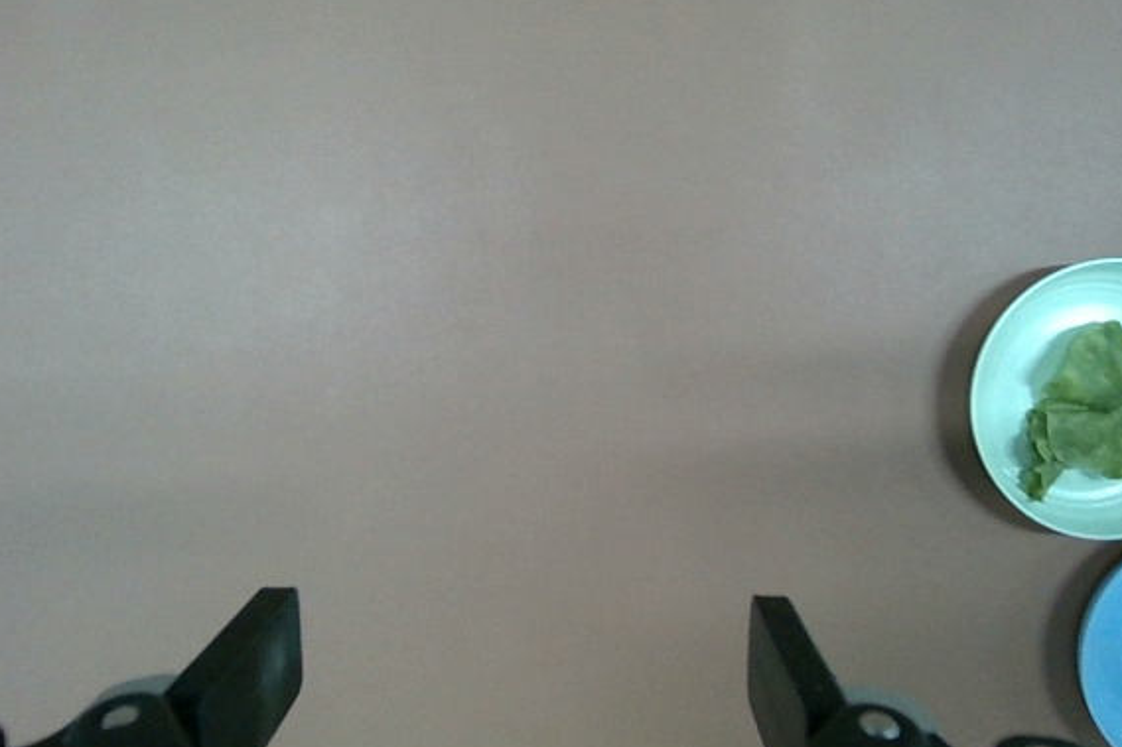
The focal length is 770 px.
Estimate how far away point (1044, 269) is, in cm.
54.1
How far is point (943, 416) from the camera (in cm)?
54.8
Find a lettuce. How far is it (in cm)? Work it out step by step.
Position in the image: (1105, 416)
Edges: (1086, 326), (1102, 477)
Span in the image = sqrt((1102 - 1086)^2 + (477 - 326)^2) = 152 px
Actual span ≈ 10.7 cm
Depth = focal length * actual span / span in the image = 770 * 10.7 / 152 = 54.2 cm
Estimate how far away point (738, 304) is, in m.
0.539
